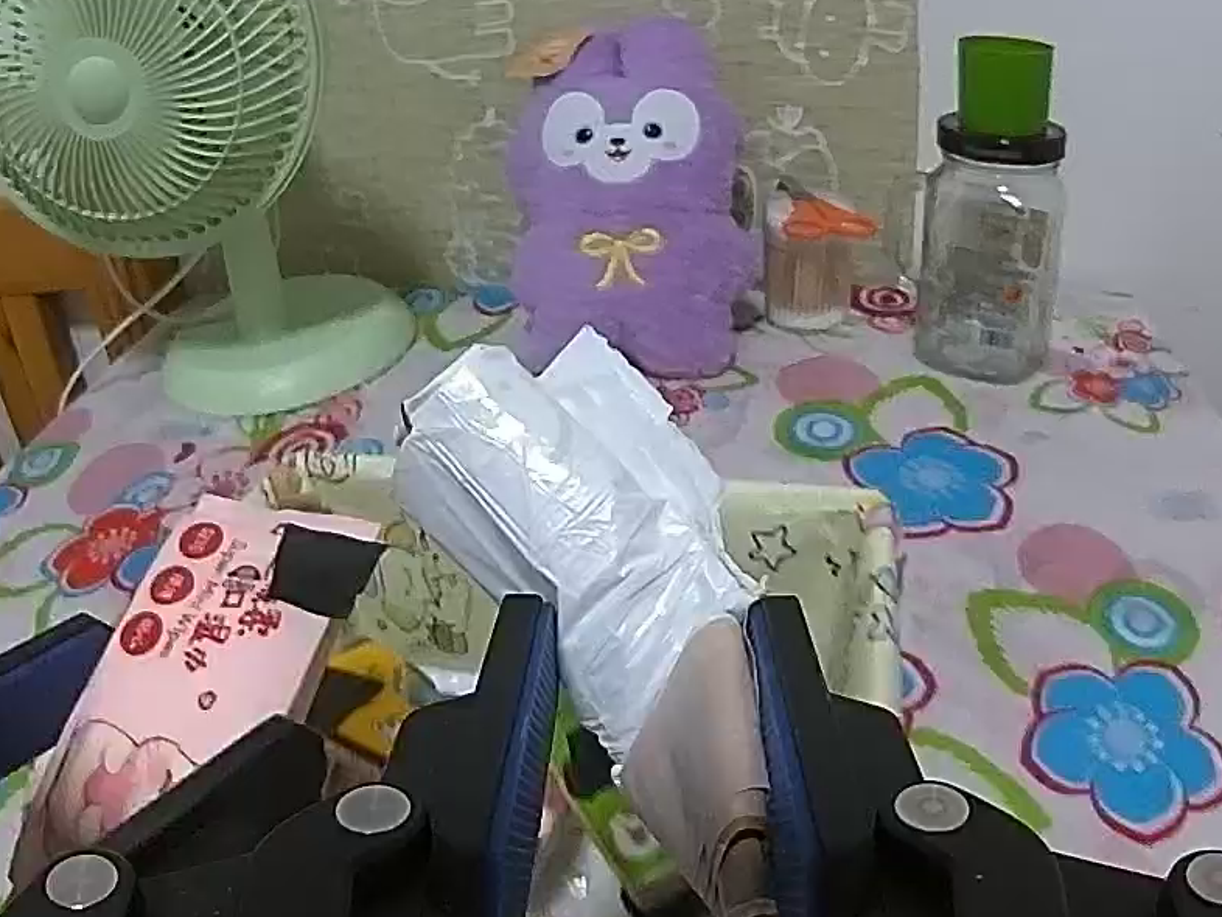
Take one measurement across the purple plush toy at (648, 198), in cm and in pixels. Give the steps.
Real span ≈ 12.3 cm
Endpoints: (517, 202), (732, 197)
Apparent span = √((732 - 517)² + (202 - 197)²) = 215 px
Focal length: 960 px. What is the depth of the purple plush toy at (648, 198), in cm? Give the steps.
Depth = focal length × real span / apparent span = 960 × 12.3 / 215 = 54.9 cm
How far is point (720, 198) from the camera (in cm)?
53.5
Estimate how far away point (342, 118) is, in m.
0.631
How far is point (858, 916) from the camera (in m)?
0.069
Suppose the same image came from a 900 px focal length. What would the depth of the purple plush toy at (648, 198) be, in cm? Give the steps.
Depth = focal length × real span / apparent span = 900 × 12.3 / 215 = 51.5 cm
